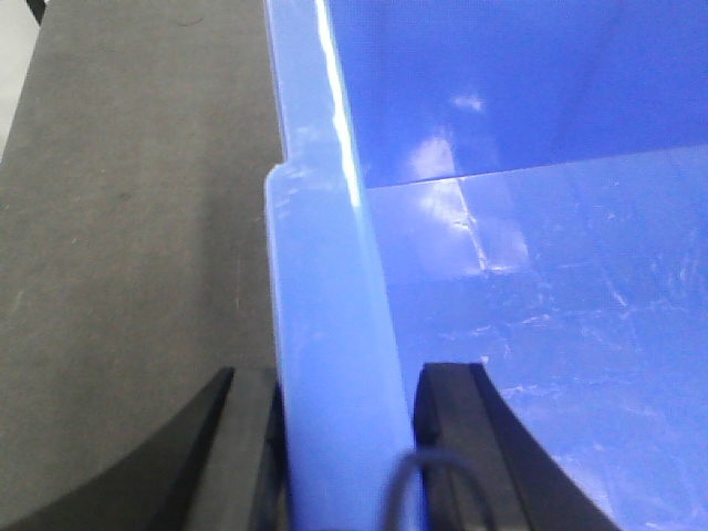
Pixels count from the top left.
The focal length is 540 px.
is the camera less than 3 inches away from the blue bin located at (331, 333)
No.

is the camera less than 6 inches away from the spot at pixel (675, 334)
No.

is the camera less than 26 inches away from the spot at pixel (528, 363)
Yes.

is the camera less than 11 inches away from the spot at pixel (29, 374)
No.

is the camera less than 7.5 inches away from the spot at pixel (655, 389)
No.

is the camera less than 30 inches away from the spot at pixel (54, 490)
Yes.

